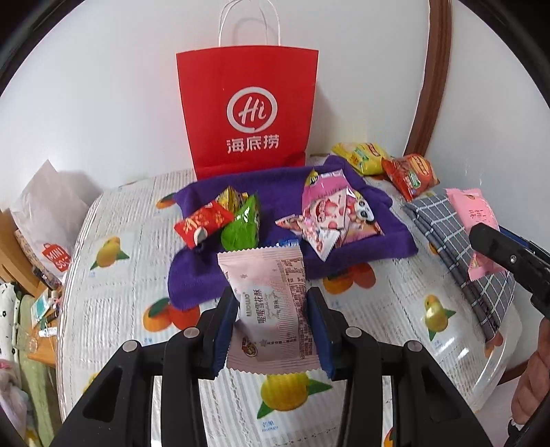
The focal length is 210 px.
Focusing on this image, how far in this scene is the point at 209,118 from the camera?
0.291 metres

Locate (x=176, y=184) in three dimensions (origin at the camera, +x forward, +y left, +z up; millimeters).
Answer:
(417, 207, 117)

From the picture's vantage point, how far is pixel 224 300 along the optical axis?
0.102 m

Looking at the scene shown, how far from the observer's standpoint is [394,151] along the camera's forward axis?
0.601 metres

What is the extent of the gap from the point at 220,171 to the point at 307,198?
17.1cm

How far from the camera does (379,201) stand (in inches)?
13.54

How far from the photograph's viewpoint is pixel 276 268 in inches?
4.73

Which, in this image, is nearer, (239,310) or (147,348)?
(147,348)

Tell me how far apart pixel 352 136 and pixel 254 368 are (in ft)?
1.994

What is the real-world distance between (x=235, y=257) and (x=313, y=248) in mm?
162

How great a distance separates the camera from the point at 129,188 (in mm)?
407

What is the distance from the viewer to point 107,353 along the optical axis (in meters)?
0.183

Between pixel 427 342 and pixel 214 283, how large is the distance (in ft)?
0.978

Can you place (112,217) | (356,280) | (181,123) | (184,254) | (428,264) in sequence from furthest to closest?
(181,123)
(112,217)
(428,264)
(356,280)
(184,254)

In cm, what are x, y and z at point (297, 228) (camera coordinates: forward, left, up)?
(30.6, -3.8, 1.5)

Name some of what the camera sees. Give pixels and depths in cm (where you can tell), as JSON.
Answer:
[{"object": "red packet", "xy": [203, 224], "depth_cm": 26.3}, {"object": "purple towel", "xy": [371, 248], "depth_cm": 28.3}, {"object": "pale pink snack packet", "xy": [272, 306], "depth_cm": 10.2}, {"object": "white bag", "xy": [52, 220]}, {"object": "green packet", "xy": [242, 227], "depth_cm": 27.3}, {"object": "fruit-print tablecloth", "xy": [113, 296], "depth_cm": 23.9}]

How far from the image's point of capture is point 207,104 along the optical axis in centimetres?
27.2

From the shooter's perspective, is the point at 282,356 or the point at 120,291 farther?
the point at 120,291
